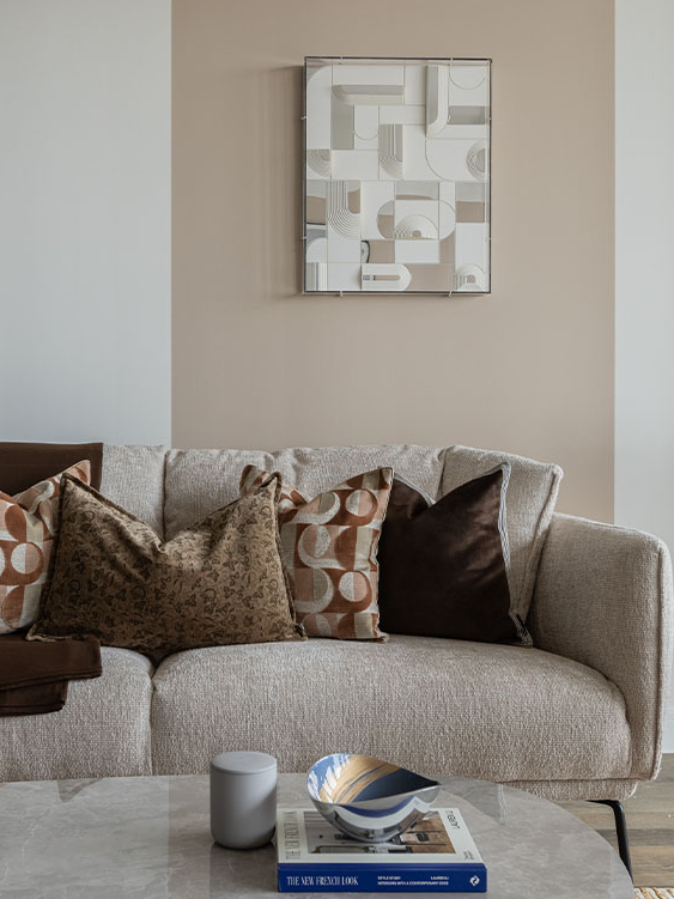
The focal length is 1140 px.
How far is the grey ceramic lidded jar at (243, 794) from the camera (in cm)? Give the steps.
Edges: (243, 751), (243, 849)
Physical size ≈ 12.4 cm
Apparent size = 849 - 751 = 98 px
Depth = focal length * physical size / apparent size = 1140 * 12.4 / 98 = 144.2 cm
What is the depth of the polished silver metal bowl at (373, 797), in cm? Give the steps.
Edges: (306, 778), (426, 814)
Physical size ≈ 15.6 cm
Apparent size = sqrt((426 - 306)^2 + (814 - 778)^2) = 125 px
Depth = focal length * physical size / apparent size = 1140 * 15.6 / 125 = 142.3 cm
